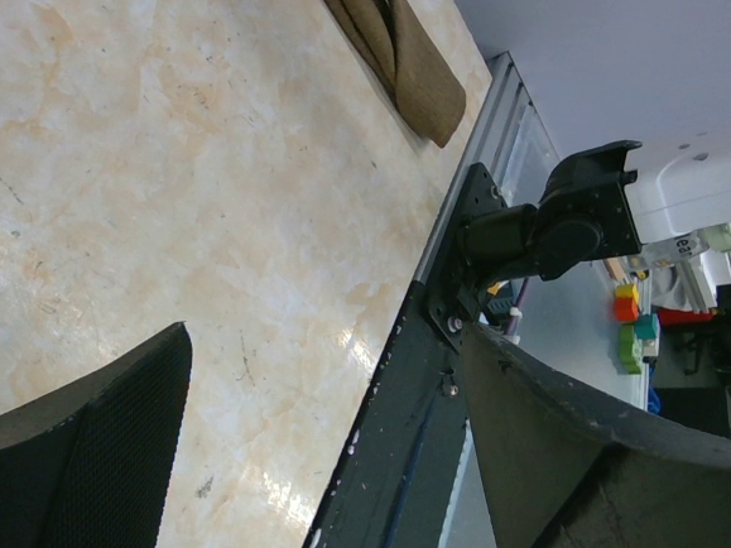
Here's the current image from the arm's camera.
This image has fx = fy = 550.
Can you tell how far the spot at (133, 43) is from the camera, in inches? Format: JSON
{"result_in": 10.6}
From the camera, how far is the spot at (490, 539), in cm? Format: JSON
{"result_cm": 46.1}
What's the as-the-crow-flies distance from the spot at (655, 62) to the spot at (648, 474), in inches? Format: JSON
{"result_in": 27.7}
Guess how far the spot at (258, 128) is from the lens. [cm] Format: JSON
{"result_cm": 33.1}
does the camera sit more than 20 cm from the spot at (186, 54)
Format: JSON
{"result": true}
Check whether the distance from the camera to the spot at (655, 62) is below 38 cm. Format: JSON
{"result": false}
